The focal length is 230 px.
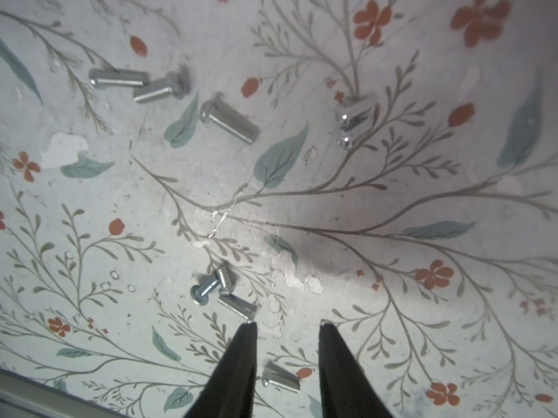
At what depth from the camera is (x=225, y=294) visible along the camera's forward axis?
130 mm

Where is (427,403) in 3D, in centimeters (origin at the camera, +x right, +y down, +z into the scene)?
(8.9, 10.9, 14.0)

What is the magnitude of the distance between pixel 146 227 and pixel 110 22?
0.293ft

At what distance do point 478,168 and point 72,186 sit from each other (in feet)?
0.654

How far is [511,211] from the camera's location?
98 mm

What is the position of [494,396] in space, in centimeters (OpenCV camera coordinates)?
(12.2, 9.9, 13.0)

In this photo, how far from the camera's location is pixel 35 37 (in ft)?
0.355

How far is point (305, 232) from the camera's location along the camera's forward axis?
0.117m

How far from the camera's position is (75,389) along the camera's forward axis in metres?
0.190

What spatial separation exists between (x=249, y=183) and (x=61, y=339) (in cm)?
18.2

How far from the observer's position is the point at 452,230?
4.12 inches

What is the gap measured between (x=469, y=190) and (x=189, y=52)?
0.432 feet

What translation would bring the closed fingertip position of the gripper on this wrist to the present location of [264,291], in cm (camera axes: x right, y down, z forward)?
(-1.2, -0.6, 3.7)

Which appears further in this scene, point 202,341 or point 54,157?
point 202,341

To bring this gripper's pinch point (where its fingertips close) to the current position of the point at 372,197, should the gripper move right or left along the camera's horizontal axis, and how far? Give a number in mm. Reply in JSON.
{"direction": "right", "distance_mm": 39}

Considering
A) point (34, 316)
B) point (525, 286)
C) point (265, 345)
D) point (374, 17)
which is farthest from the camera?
point (34, 316)

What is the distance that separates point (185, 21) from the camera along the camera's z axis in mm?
96

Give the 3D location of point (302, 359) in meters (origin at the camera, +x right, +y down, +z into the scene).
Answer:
(0.015, 0.086, 0.145)

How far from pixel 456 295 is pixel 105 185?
188mm

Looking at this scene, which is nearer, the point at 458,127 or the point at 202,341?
the point at 458,127

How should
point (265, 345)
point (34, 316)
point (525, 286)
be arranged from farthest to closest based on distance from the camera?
point (34, 316) → point (265, 345) → point (525, 286)

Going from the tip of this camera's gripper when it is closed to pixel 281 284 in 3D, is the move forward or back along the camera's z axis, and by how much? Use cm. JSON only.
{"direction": "forward", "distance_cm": 3.4}

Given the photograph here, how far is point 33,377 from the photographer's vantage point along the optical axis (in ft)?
0.636

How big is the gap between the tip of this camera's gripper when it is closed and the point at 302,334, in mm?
48

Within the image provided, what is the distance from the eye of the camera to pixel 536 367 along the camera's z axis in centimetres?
12.0

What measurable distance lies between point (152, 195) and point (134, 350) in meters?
0.110
